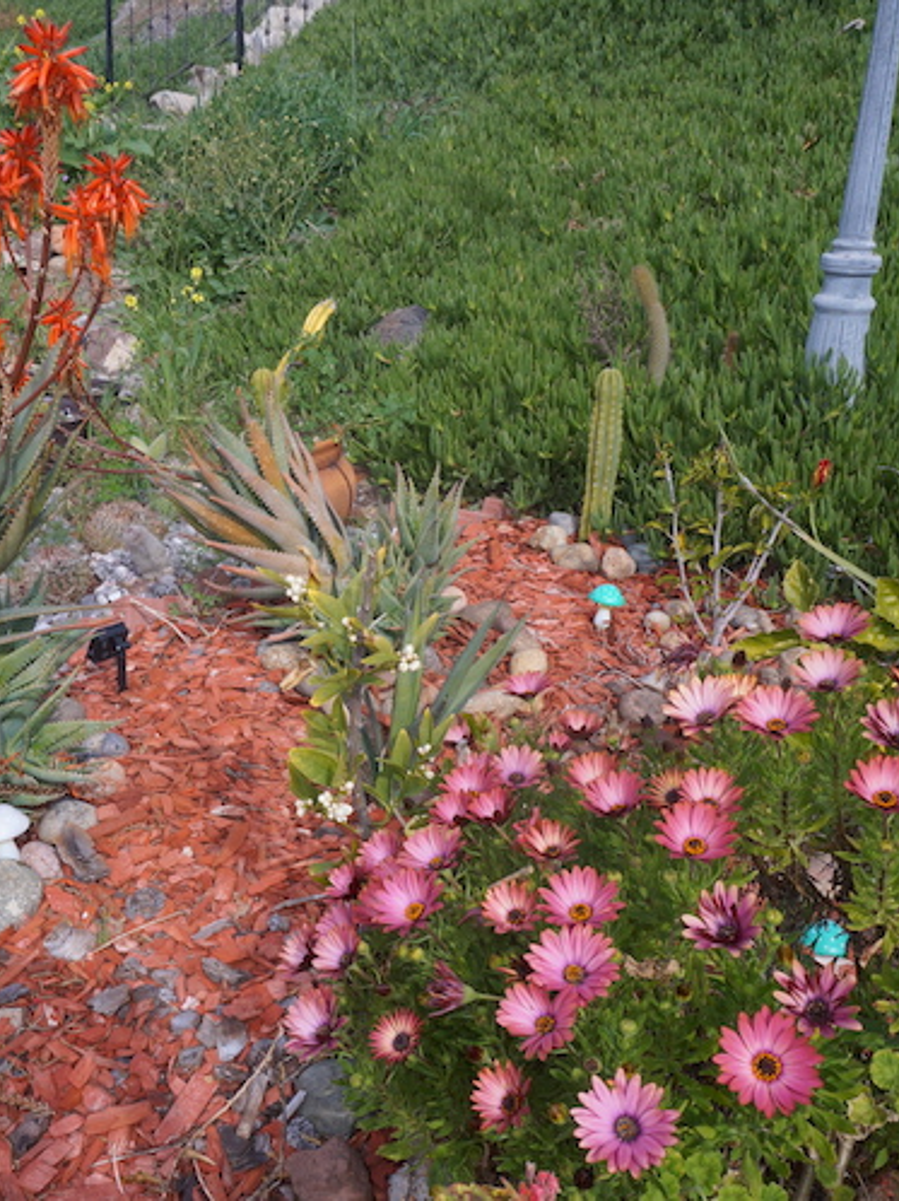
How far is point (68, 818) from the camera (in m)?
2.63
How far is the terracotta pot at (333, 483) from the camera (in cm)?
403.5
